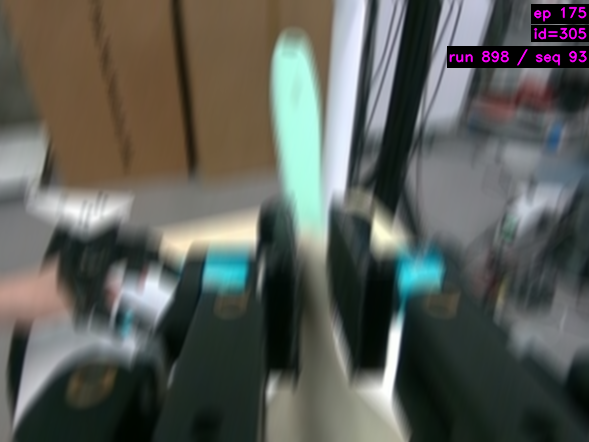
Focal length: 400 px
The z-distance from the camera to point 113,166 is 1.9 metres.
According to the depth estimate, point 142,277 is 0.4 metres from the camera.
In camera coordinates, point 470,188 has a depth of 2.2 metres.
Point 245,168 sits 2.1 metres from the camera.
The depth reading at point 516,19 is 2.6 metres.
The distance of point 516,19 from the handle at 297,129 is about 3.1 metres.
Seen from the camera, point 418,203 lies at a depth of 2.0 metres.
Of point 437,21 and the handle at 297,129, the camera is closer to the handle at 297,129.
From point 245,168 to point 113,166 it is 0.6 metres.
